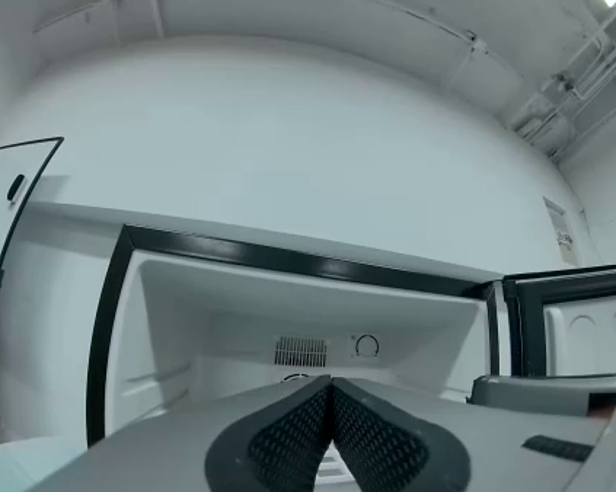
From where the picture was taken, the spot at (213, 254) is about 0.18 metres away.
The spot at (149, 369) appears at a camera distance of 0.19 metres.
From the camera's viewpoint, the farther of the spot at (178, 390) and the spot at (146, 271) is the spot at (178, 390).
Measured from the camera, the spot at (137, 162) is 0.70 metres away.
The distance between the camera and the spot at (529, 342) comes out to 0.14 metres.
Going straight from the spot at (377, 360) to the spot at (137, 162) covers 0.99 metres.
